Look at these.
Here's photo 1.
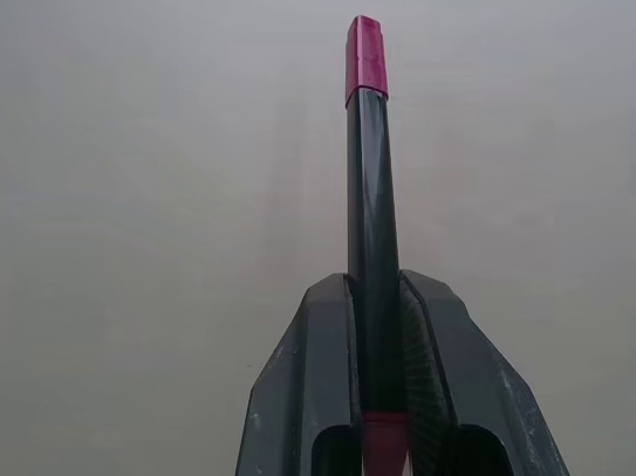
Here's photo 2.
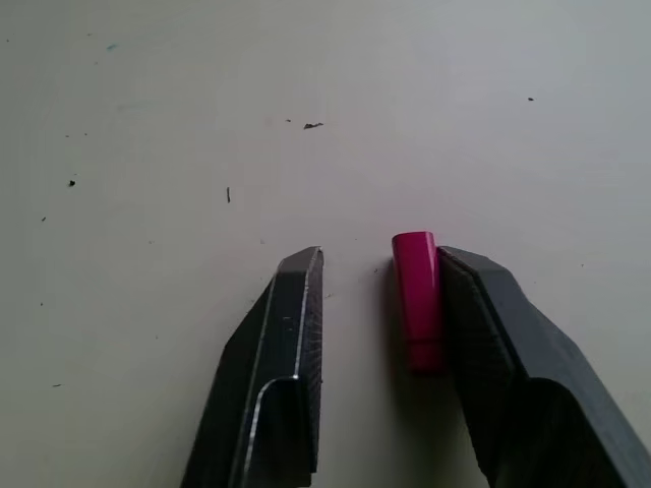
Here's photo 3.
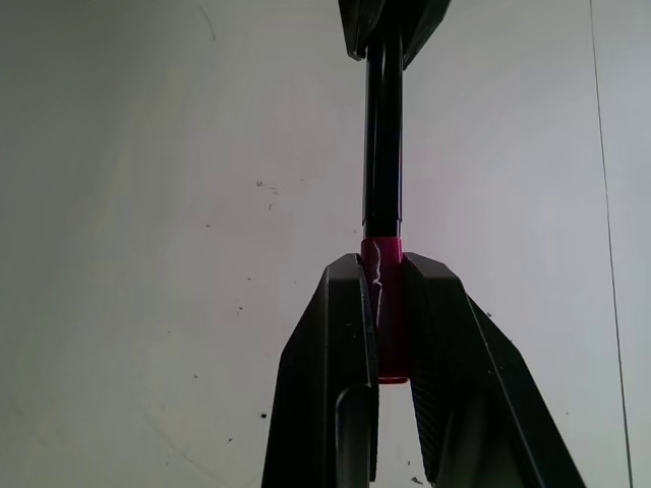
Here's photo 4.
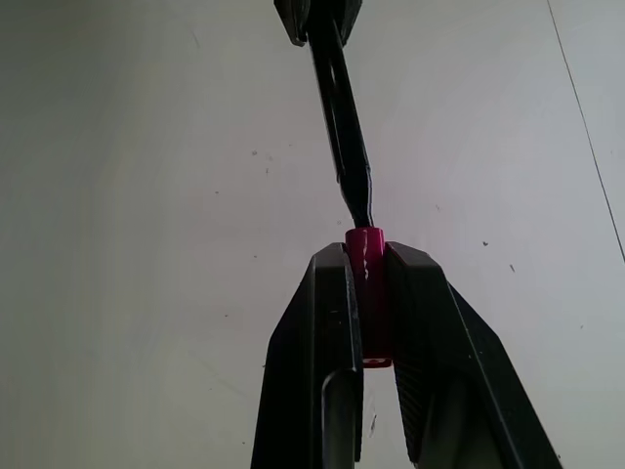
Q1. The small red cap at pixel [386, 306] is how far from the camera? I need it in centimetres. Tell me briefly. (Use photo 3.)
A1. Roughly 8.8 cm.

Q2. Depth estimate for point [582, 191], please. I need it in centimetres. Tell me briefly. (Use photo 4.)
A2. 25.6 cm from the camera.

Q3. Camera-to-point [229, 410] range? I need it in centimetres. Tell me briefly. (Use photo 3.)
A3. Close to 13.5 cm.

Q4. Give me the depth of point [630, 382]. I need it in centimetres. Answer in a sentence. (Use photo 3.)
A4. I'd say 23.6 cm.

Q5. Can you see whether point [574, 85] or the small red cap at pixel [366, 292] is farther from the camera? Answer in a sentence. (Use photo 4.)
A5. Point [574, 85] is deeper.

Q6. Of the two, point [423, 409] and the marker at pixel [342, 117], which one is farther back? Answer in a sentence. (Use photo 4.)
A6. It's the marker at pixel [342, 117].

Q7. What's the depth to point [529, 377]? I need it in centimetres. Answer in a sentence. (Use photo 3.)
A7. That's 6.3 cm.

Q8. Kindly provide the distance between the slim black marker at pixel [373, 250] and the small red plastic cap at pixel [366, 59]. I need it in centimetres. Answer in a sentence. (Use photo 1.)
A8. They're about 5.4 cm apart.

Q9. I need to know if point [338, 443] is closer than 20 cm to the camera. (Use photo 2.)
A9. Yep.

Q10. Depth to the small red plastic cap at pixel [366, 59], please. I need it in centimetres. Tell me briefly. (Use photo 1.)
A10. Around 11.8 cm.

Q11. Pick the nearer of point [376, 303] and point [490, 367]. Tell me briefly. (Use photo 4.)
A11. Point [490, 367], I think.

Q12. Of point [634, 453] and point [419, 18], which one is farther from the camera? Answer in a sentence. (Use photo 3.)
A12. Point [634, 453] lies farther out.

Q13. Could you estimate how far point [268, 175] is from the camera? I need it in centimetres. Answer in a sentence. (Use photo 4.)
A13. That's 17.8 cm.

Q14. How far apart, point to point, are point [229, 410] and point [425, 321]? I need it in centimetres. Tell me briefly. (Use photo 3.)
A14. About 9.1 cm.

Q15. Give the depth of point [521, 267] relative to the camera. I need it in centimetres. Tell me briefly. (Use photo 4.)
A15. Estimated at 21.2 cm.

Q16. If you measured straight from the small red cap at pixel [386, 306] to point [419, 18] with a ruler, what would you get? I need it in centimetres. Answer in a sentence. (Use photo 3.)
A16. I get 7.2 cm.

